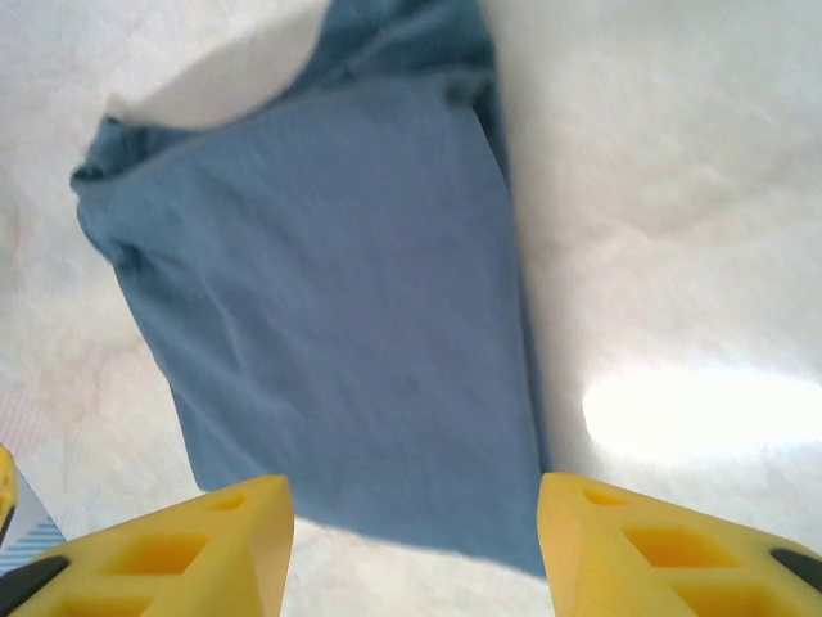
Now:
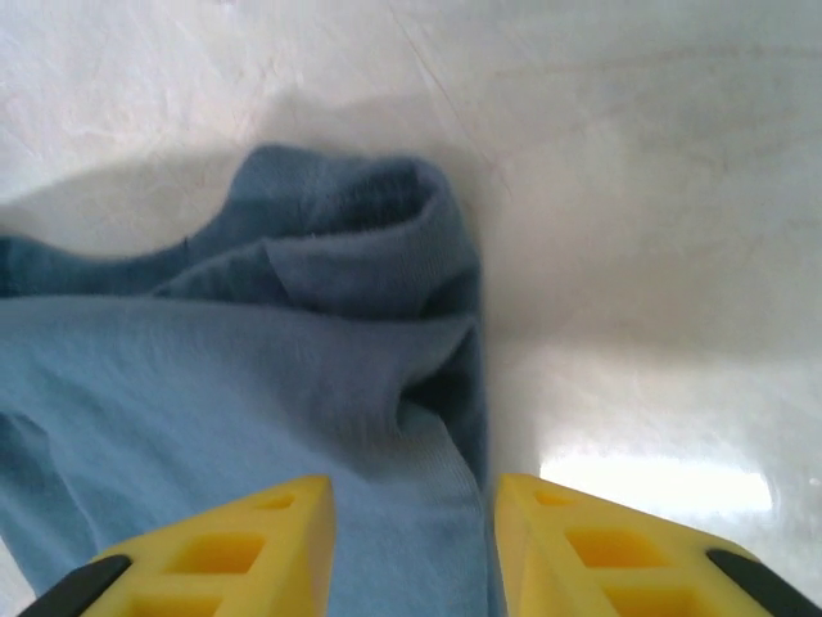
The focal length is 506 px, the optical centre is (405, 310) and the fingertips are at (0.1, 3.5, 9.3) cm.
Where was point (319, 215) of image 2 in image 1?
[385, 18]
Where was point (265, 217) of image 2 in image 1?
[346, 40]
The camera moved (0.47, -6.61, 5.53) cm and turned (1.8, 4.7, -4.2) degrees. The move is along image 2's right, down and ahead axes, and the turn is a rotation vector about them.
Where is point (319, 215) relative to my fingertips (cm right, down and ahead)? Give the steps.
Same point in image 1: (385, 18)
Lens distortion: small
Without the rotation = (385, 18) rotated by (-1.8, -4.7, 4.2) degrees = (365, 35)
Parallax in y = 35 - 215 = -180 px
Pixels from centre = 35 - 310 = -275 px
Depth = (focal length * move down - pixels from centre * move ahead) / parallax = (506 * (-6.61) - (-275) * 5.53) / (-180) = (-3344.66 - (-1520.75)) / (-180) = -1823.91 / (-180) = 10.1 cm
Right of the camera = (x - centre x) * depth / focal length = (319 - 405) * 10.1 / 506 = -1.7 cm
Down from the camera = (y - centre y) * depth / focal length = (215 - 310) * 10.1 / 506 = -1.9 cm
From the fingertips = (right, down, depth) - fingertips = (-1.7, -1.9, 10.1) - (0.1, 3.5, 9.3) = (-1.8, -5.4, 0.8) cm
Between the fingers? no
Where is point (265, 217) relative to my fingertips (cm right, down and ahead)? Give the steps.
Same point in image 1: (346, 40)
Lens distortion: small
Without the rotation = (346, 40) rotated by (-1.8, -4.7, 4.2) degrees = (324, 52)
Parallax in y = 52 - 217 = -165 px
Pixels from centre = 52 - 310 = -258 px
Depth = (focal length * move down - pixels from centre * move ahead) / parallax = (506 * (-6.61) - (-258) * 5.53) / (-165) = (-3344.66 - (-1426.74)) / (-165) = -1917.92 / (-165) = 11.6 cm
Right of the camera = (x - centre x) * depth / focal length = (265 - 405) * 11.6 / 506 = -3.2 cm
Down from the camera = (y - centre y) * depth / focal length = (217 - 310) * 11.6 / 506 = -2.1 cm
From the fingertips = (right, down, depth) - fingertips = (-3.2, -2.1, 11.6) - (0.1, 3.5, 9.3) = (-3.3, -5.6, 2.3) cm
Between the fingers? no
